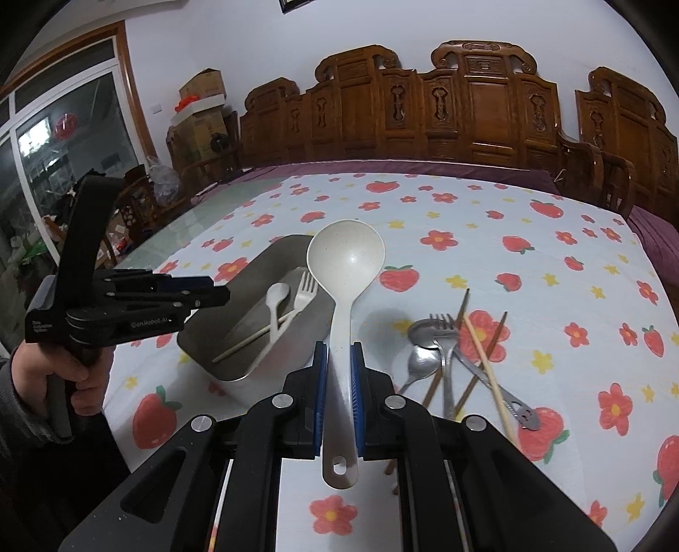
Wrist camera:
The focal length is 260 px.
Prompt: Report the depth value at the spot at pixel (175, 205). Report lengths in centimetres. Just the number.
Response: 159.2

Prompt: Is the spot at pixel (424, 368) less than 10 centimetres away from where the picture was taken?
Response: nope

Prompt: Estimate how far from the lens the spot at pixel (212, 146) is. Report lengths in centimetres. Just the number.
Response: 158.0

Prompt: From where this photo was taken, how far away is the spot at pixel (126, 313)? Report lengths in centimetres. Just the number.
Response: 11.8

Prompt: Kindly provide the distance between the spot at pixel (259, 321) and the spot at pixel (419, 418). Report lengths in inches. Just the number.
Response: 10.4

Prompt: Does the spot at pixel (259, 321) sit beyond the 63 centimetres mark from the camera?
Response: nope

